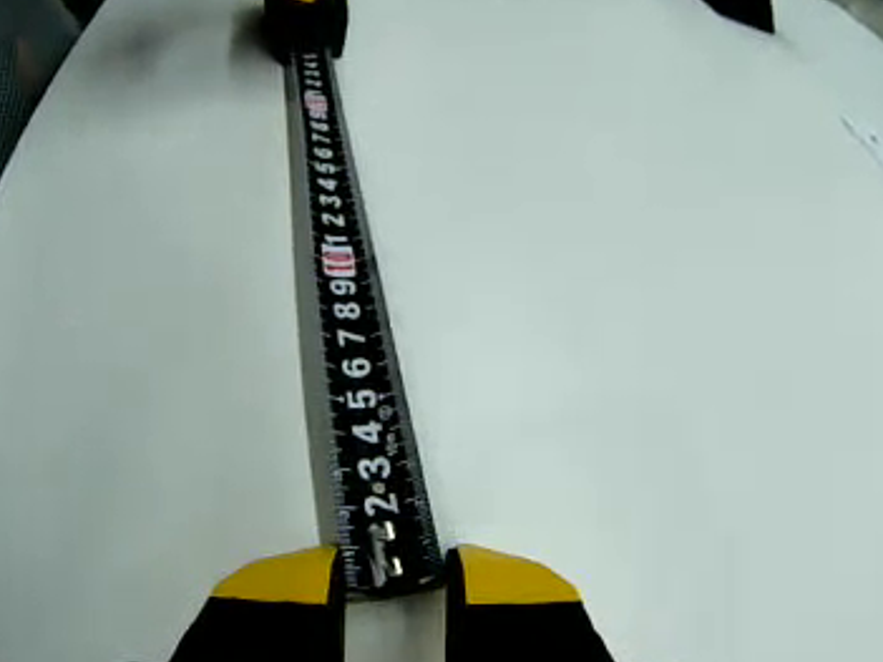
The tape measure width? A rough figure will do. Answer: 3cm
What depth does the camera see the tape measure at? A rough figure will do. Answer: 14cm
